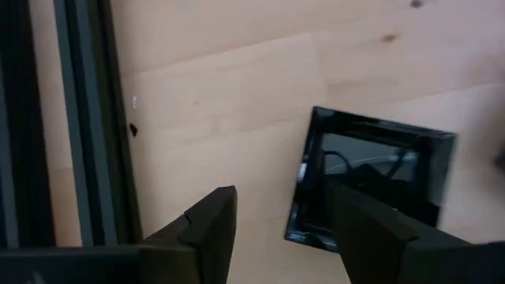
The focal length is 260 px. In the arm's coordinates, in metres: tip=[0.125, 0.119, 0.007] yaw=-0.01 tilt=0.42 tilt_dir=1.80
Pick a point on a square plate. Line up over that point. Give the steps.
Square plate: at (371, 181)
Going straight down, the gripper lands at: (279, 182)
Offset right in the picture ~ 0.046 m
Offset up in the picture ~ 0.001 m
Picture right, in the arm's axes = (cos(yaw), sin(yaw)) = (cos(-0.01), sin(-0.01)) = (1.000, -0.010)
Picture up, in the arm's axes = (-sin(yaw), cos(yaw)) = (0.010, 1.000)
Move = offset right * picture right + offset up * picture up = 0.046 * (1.000, -0.010) + 0.001 * (0.010, 1.000) = (0.046, 0.001) m
Goal = tip + move = (0.125, 0.119) + (0.046, 0.001) = (0.171, 0.120) m
Length of the move = sqrt(0.046**2 + 0.001**2) = 0.046 m
Lined up before moving (within 0.02 m)? 0.046 >= 0.02, so no
